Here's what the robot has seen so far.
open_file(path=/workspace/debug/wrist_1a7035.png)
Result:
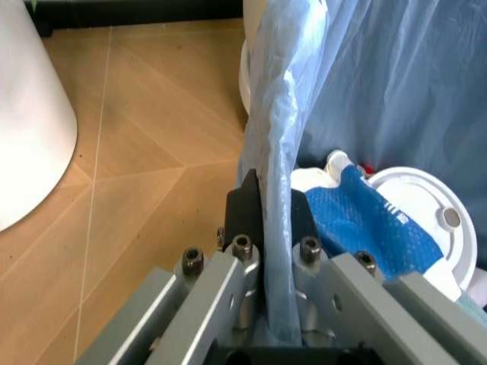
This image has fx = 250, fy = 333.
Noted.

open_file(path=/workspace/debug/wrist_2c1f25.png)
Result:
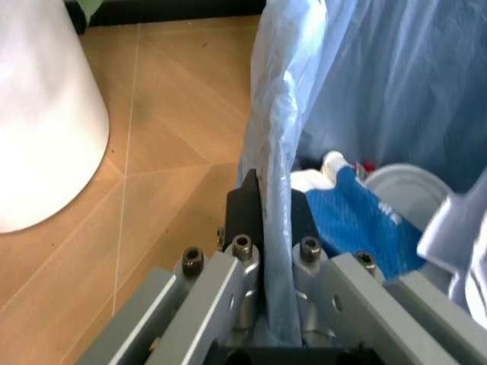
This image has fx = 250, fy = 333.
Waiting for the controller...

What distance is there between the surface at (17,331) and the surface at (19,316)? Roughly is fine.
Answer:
Approximately 18 mm.
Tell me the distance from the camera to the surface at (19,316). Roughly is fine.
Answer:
Approximately 435 mm.
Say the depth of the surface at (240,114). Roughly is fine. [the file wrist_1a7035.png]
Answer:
Approximately 645 mm.
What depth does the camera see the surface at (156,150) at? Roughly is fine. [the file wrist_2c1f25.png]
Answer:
Approximately 595 mm.
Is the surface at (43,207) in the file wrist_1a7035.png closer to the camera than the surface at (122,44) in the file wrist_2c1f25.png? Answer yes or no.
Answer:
Yes.
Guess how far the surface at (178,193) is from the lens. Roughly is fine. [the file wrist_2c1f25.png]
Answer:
Approximately 550 mm.
